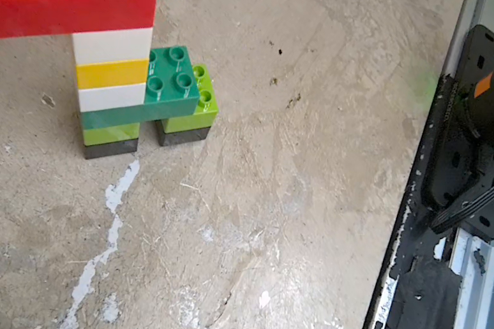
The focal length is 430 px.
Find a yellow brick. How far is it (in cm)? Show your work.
Position in the image: (120, 73)
Edges: (77, 77), (147, 70)
Span in pixels = √((147 − 77)² + (77 − 70)²) = 70 px
Real span ≈ 3.0 cm
Depth = focal length × real span / span in pixels = 430 × 3.0 / 70 = 18.4 cm
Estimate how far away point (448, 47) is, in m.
0.411
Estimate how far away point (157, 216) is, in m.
0.273
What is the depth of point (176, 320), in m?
0.258
